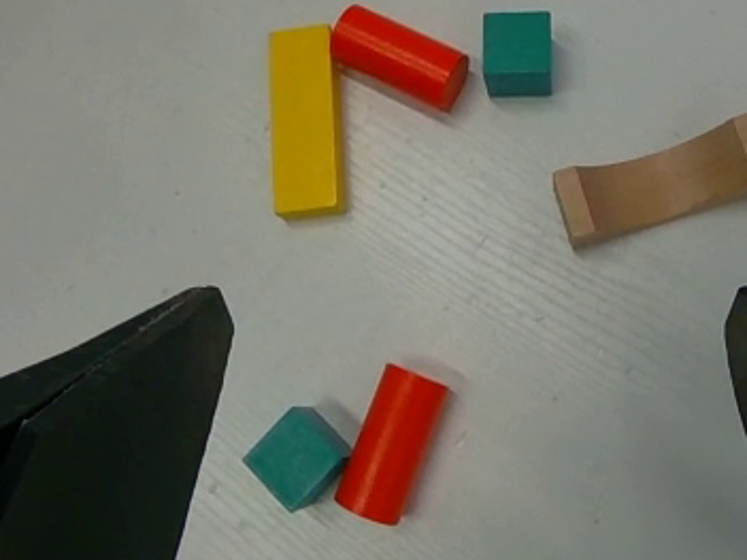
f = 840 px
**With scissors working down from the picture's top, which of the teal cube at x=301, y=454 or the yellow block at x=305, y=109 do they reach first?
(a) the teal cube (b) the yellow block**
(b)

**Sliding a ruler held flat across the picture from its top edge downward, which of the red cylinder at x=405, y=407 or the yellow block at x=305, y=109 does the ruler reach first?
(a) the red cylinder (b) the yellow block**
(b)

